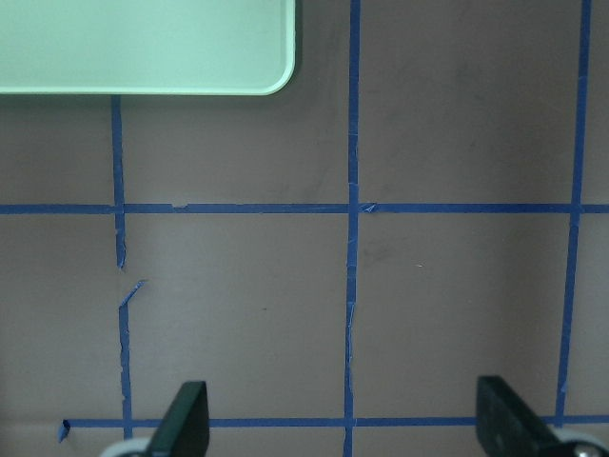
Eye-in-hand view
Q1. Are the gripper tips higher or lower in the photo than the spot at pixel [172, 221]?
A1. lower

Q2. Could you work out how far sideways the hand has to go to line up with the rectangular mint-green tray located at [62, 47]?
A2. 25.4 centimetres to the left

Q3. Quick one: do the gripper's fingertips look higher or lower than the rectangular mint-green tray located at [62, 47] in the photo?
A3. lower

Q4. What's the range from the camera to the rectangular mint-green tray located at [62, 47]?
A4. 43.2 centimetres

